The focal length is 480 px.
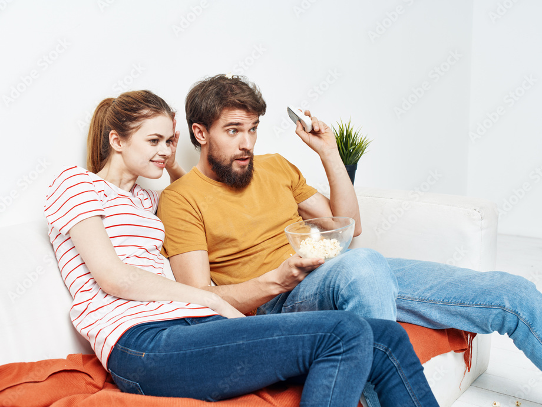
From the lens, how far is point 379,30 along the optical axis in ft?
10.3

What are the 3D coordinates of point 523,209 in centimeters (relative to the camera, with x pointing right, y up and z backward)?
(211, -5, -404)

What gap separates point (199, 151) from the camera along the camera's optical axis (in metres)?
2.04

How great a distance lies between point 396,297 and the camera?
1.40 metres

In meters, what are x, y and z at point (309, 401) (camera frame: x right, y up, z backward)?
(0.08, -0.42, -1.03)

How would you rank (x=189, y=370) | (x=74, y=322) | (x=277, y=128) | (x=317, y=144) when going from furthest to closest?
(x=277, y=128)
(x=317, y=144)
(x=74, y=322)
(x=189, y=370)

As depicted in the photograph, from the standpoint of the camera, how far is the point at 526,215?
13.2 ft

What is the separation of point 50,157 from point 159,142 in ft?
1.21

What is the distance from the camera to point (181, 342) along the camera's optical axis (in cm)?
110

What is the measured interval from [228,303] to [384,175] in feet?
7.33

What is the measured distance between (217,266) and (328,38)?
164 cm

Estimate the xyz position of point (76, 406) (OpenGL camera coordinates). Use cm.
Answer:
(-43, -45, -106)

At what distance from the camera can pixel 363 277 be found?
4.26 ft

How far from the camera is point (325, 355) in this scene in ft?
3.48

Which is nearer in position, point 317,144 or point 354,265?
point 354,265

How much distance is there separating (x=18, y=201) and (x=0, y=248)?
0.82ft

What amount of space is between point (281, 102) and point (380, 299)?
141 centimetres

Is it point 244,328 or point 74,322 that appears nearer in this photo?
point 244,328

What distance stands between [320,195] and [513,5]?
301 cm

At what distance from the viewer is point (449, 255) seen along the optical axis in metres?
1.80

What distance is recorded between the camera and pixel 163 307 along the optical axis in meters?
1.27

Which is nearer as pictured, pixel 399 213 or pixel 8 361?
pixel 8 361

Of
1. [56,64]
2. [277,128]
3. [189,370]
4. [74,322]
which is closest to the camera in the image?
[189,370]
